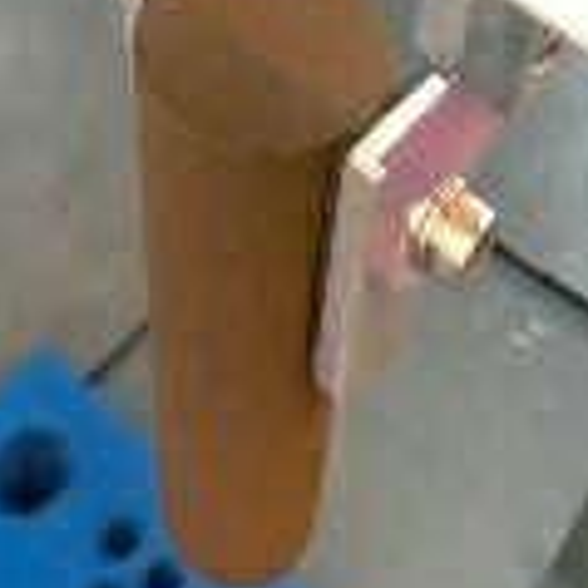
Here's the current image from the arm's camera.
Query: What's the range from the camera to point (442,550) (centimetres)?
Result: 40.9
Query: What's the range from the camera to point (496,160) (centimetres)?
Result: 53.1
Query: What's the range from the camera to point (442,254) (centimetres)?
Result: 12.0
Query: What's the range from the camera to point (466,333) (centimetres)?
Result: 49.5
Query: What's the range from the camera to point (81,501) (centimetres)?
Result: 35.1
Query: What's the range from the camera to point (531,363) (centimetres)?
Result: 48.6
